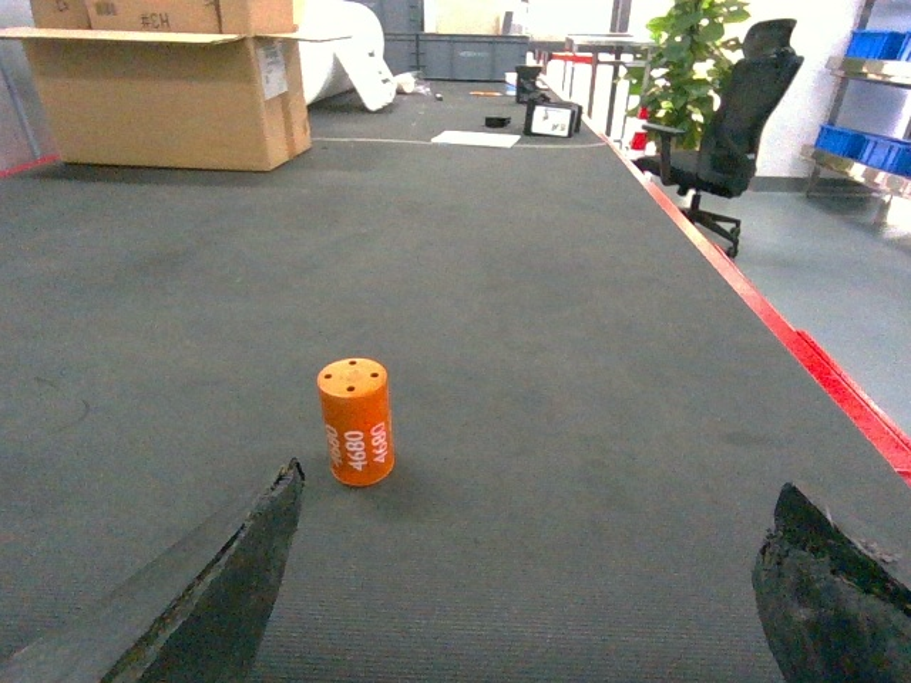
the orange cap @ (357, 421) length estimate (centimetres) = 9.0
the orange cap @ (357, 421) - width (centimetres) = 4.4
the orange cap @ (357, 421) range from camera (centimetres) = 37.2
